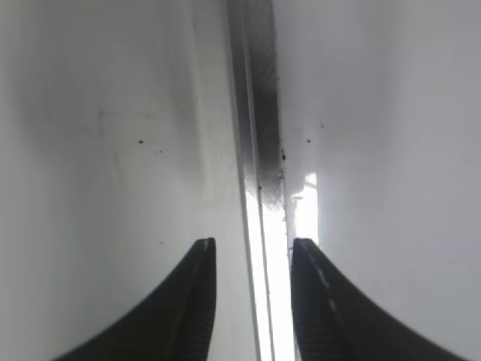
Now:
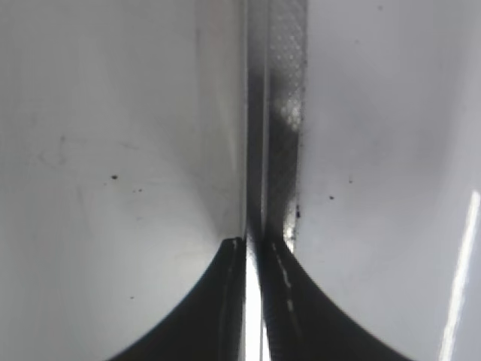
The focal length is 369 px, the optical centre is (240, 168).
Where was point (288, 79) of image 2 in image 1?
[266, 50]
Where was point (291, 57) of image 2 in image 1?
[265, 33]
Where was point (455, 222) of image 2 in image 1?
[417, 157]
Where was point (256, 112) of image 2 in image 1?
[244, 79]
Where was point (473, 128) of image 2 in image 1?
[420, 77]
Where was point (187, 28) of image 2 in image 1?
[186, 20]
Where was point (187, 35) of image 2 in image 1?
[186, 25]
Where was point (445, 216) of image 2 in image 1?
[407, 153]
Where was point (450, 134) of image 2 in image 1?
[401, 84]
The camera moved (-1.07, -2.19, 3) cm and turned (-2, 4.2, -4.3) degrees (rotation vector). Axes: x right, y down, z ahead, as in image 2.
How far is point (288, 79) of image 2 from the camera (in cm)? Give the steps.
Match in image 1: (266, 50)
Lens distortion: small
Without the rotation = (266, 50) rotated by (2, -4.2, 4.3) degrees = (248, 37)
Shift in y = 37 − 79 = -42 px
Pixels from centre = 37 − 168 = -131 px
Depth = (focal length × move down − pixels from centre × move ahead) ÷ shift = (369 × (-2.19) − (-131) × 3) ÷ (-42) = (-808.11 − (-393)) ÷ (-42) = -415.11 ÷ (-42) = 9.9 cm
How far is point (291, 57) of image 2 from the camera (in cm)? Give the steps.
Match in image 1: (265, 33)
Lens distortion: small
Without the rotation = (265, 33) rotated by (2, -4.2, 4.3) degrees = (249, 20)
Shift in x = 249 − 291 = -42 px
Pixels from centre = 249 − 240 = 9 px
Depth = (focal length × move right − pixels from centre × move ahead) ÷ shift = (369 × (-1.07) − 9 × 3) ÷ (-42) = (-394.83 − 27) ÷ (-42) = -421.83 ÷ (-42) = 10.0 cm
